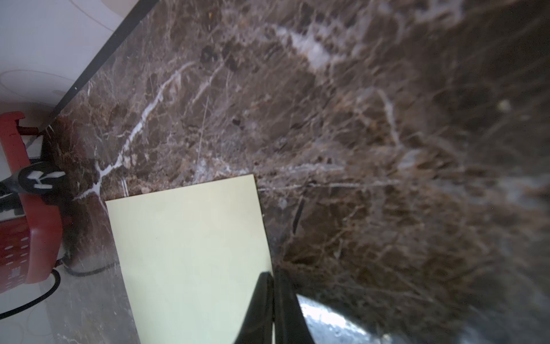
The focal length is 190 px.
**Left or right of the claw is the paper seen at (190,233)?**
left

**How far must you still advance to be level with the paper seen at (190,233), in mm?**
38 mm

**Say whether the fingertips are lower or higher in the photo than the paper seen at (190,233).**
lower

